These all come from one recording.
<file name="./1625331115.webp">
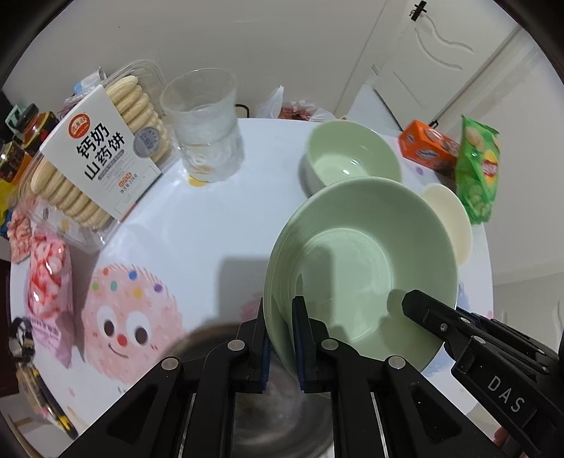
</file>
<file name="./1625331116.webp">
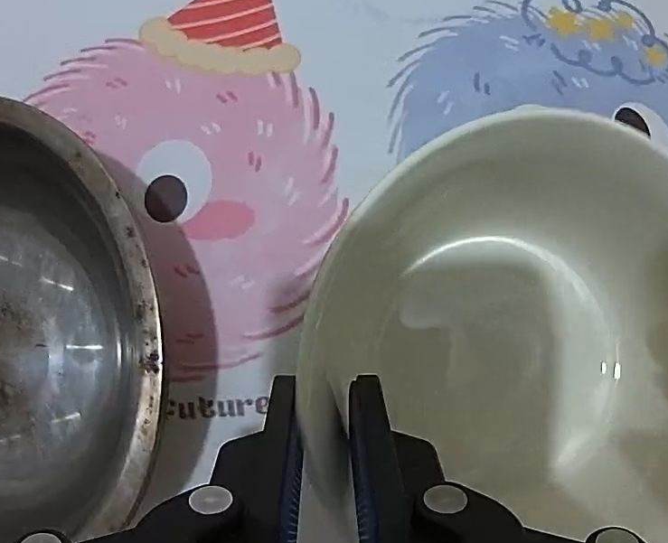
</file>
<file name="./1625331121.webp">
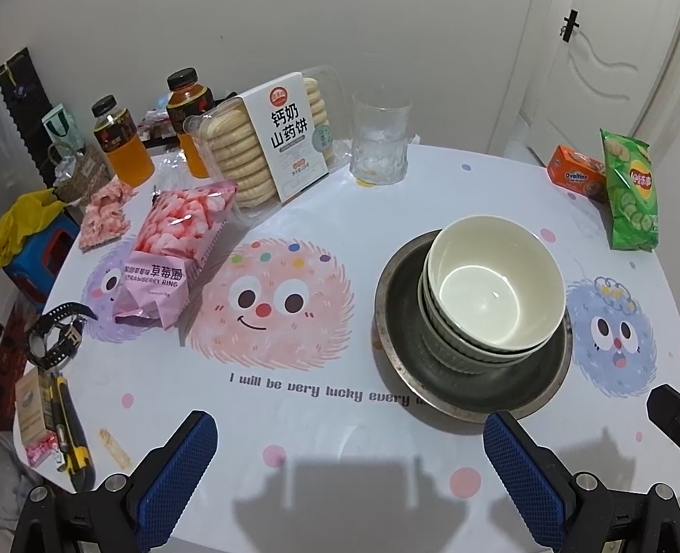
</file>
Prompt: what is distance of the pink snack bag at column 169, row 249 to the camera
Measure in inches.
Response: 11.2 inches

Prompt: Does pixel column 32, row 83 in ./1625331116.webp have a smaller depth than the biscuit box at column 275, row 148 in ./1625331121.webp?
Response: yes

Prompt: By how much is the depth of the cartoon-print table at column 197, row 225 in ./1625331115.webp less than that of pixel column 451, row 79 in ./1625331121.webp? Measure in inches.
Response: 24.9 inches

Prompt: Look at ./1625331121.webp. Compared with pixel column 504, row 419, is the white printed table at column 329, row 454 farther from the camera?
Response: yes

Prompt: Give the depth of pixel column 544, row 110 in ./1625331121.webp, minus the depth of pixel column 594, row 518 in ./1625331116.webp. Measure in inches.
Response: 55.7 inches

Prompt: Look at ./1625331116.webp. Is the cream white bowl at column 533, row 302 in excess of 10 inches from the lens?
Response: no

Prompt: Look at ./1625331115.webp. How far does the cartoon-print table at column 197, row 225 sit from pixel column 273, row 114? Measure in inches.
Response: 27.7 inches

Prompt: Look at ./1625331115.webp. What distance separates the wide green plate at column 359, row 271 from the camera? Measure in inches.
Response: 5.9 inches

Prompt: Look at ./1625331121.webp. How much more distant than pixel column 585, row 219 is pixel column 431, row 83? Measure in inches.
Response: 19.4 inches

